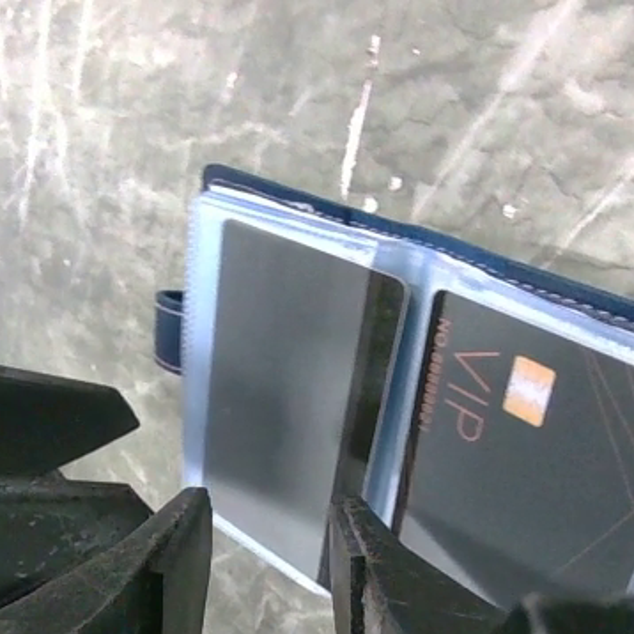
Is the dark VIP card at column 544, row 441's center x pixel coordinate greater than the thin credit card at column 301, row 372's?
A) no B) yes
B)

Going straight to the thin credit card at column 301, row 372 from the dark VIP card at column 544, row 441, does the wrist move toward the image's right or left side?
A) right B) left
B)

